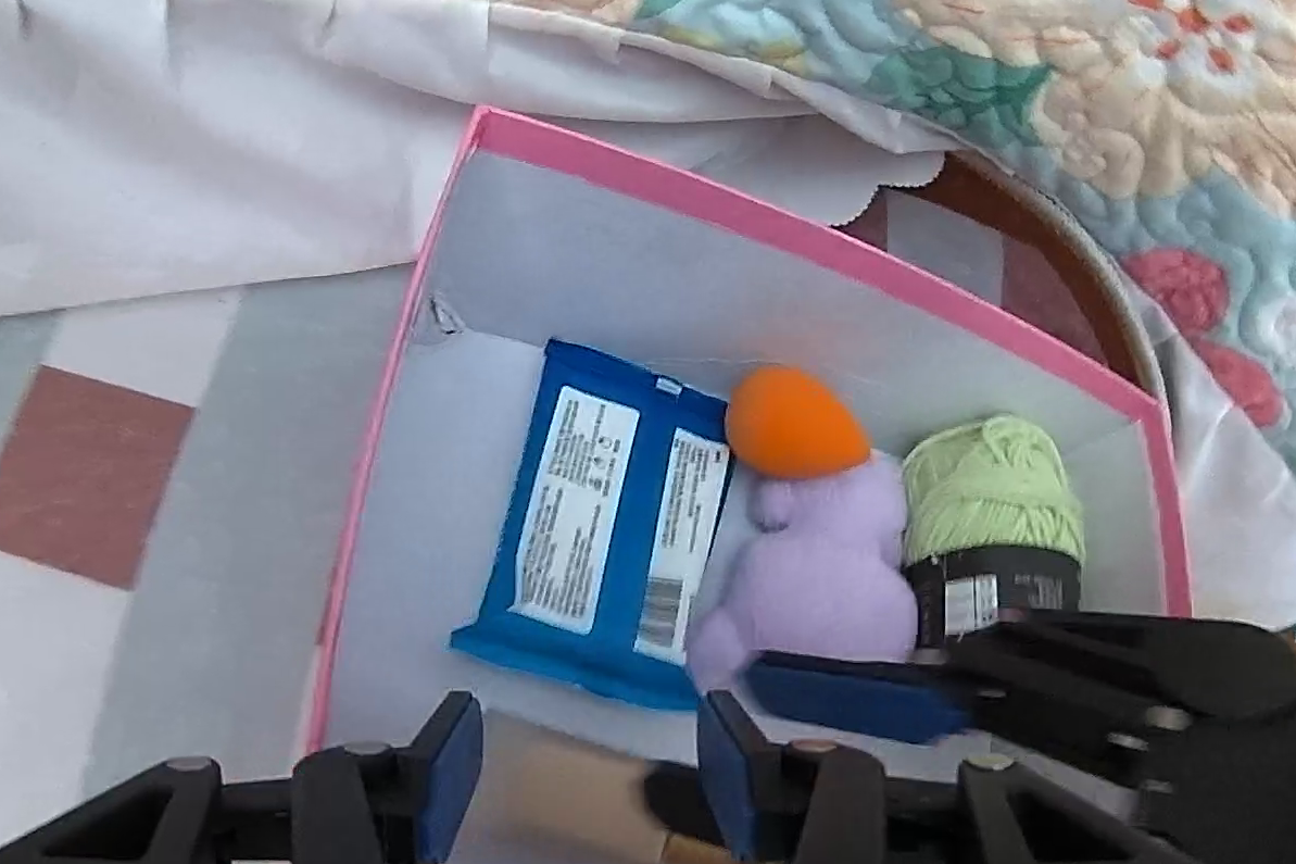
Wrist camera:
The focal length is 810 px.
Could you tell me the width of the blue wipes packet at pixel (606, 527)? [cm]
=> 6.9 cm
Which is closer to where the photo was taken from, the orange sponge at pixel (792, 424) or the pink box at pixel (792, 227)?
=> The pink box
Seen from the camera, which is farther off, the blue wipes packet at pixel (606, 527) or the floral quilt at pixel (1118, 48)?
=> The blue wipes packet
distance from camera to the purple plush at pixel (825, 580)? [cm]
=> 27.7 cm
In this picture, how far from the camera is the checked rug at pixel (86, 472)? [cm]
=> 23.8 cm
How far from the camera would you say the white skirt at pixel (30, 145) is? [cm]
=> 19.1 cm
